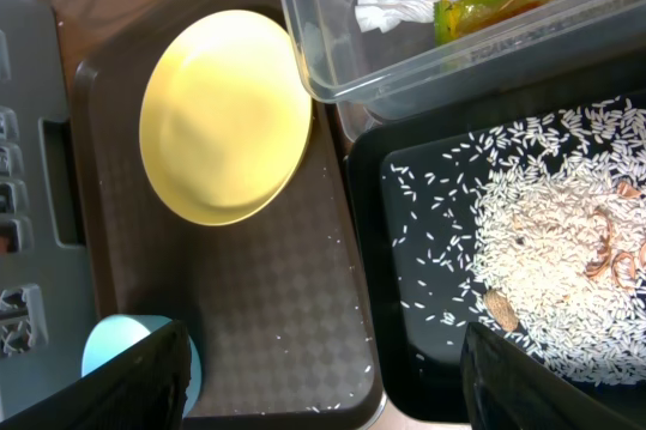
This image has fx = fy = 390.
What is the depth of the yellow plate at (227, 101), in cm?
35.8
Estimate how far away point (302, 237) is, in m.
0.317
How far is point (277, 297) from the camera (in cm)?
32.6
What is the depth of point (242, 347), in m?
0.341
